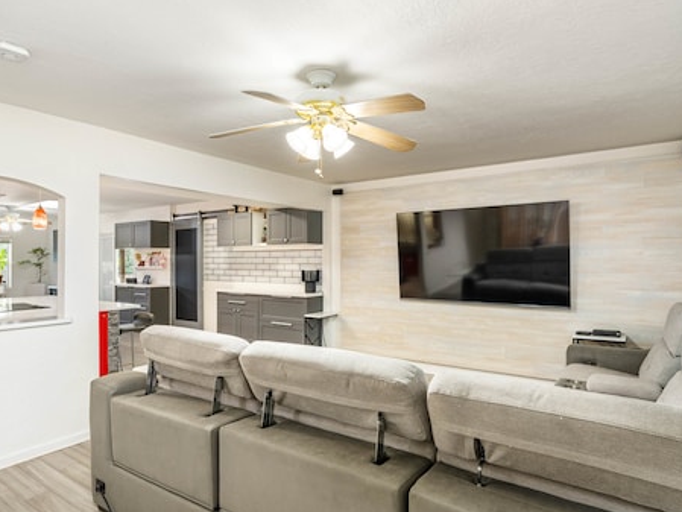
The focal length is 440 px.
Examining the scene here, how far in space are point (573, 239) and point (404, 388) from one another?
4.05 metres

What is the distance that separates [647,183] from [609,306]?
1272 mm

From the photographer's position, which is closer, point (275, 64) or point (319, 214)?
point (275, 64)

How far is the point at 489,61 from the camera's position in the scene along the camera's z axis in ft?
8.22

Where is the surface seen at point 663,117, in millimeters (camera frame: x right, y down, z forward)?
(2543, -1091, 3504)

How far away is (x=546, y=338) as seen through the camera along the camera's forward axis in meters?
4.85

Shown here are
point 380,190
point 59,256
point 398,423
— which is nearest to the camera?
point 398,423

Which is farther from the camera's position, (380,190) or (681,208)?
(380,190)

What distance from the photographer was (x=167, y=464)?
1968 mm

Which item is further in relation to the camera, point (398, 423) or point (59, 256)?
point (59, 256)

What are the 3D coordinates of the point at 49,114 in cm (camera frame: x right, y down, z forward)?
(-222, -107, 331)

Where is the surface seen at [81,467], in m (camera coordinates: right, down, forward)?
(-1.80, 1.46, 3.02)

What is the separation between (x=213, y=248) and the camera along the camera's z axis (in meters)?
7.77

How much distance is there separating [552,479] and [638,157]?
4231 mm

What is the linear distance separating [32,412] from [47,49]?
252cm

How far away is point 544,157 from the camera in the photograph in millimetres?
4823

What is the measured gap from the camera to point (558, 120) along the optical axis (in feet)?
11.7

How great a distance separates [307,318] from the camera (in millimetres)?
6048

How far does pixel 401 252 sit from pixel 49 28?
173 inches

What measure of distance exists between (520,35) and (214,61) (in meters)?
1.62

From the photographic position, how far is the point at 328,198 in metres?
6.48

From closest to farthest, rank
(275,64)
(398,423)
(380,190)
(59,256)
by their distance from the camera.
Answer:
(398,423)
(275,64)
(59,256)
(380,190)

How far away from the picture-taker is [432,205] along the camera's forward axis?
5657mm
